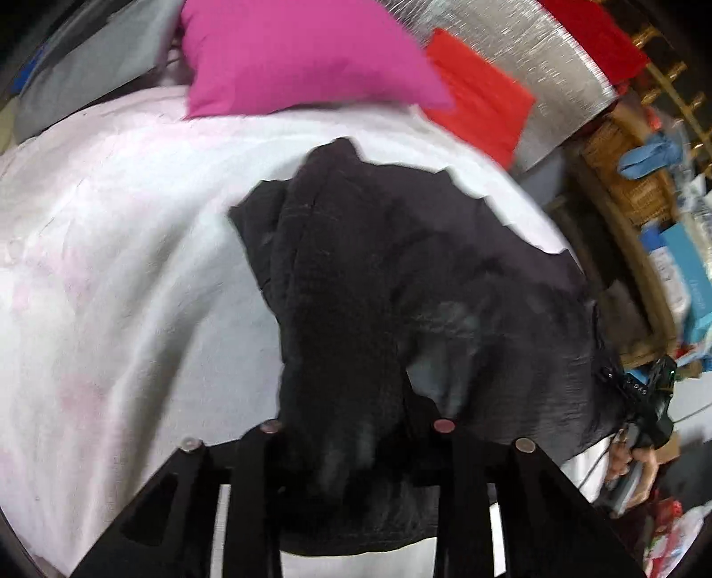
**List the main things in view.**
dark garment, pillows, white sheet, gripper, wicker basket, clutter

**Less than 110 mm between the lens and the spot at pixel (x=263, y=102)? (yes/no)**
No

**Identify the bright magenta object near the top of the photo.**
It is a pillow.

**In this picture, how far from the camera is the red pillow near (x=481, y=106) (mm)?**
Approx. 569 mm

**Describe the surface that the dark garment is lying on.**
It is lying on what looks like a bed covered with a white sheet that has faint pinkish patches.

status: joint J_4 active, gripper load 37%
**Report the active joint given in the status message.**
J_4

